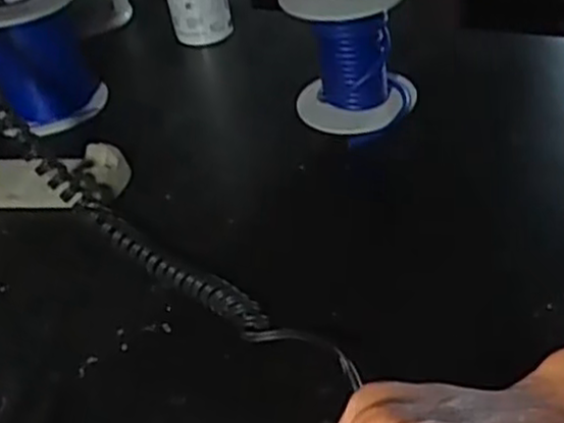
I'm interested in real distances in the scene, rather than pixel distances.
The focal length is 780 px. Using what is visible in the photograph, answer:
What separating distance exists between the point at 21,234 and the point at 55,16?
0.165 m

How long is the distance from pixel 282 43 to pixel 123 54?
142 millimetres

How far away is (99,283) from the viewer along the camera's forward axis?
0.450 metres

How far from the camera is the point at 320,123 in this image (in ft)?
1.830

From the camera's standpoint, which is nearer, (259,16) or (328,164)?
(328,164)

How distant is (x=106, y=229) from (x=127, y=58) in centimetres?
27.0

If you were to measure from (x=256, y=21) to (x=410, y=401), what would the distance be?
1.684ft

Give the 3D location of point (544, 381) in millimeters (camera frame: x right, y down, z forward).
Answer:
(87, 57, 252)

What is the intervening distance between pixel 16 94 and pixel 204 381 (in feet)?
1.023

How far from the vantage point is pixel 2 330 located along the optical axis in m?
0.435

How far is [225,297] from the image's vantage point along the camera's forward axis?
40.4cm

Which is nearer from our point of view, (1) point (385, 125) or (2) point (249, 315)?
(2) point (249, 315)

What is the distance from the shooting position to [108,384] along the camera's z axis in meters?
0.392

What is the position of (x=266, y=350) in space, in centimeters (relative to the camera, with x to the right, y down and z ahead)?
(-0.7, 6.7, 38.0)

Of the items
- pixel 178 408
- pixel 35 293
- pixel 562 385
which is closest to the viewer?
pixel 562 385

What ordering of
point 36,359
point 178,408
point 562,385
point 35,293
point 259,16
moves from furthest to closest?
1. point 259,16
2. point 35,293
3. point 36,359
4. point 178,408
5. point 562,385

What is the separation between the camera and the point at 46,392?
394 mm

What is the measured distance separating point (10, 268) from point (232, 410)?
0.597ft

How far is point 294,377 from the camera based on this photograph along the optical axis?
0.366 metres

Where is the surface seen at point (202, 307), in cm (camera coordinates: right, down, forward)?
(-4.0, 5.0, 41.5)

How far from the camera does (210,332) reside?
1.308 feet

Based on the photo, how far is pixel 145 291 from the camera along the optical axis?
0.440 m

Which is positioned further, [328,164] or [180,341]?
[328,164]
